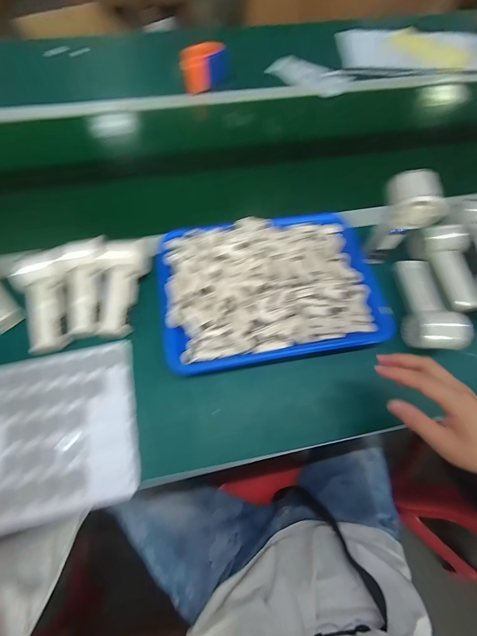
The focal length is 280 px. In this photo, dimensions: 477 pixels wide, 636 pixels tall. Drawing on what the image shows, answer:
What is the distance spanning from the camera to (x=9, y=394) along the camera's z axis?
390 millimetres

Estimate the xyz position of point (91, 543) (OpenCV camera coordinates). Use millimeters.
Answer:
(-428, 657, 825)

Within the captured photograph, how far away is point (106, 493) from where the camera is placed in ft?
1.123

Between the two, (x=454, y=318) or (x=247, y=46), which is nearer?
(x=454, y=318)

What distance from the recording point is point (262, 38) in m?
0.827

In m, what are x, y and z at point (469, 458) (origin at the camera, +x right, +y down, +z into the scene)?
(0.228, 0.138, 0.278)

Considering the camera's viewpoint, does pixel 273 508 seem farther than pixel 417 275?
Yes

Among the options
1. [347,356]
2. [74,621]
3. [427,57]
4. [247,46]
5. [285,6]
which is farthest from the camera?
[285,6]

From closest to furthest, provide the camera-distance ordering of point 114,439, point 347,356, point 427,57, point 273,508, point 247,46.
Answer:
1. point 114,439
2. point 347,356
3. point 273,508
4. point 247,46
5. point 427,57

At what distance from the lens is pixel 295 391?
0.439 m

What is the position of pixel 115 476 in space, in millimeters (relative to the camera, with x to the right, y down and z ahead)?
(-153, 197, 352)

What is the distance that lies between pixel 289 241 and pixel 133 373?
32.6 centimetres

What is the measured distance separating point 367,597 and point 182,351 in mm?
409

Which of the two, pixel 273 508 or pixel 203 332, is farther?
pixel 273 508

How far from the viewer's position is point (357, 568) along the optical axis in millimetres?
403

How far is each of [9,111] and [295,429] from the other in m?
0.873

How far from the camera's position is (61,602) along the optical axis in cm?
73.2

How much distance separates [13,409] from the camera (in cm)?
38.0

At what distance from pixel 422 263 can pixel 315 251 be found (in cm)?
17.3

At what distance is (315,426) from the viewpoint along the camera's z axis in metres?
0.421

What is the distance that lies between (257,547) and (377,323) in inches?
16.54

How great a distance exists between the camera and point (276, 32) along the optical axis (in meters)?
0.808

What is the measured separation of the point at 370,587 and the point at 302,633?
0.347 feet
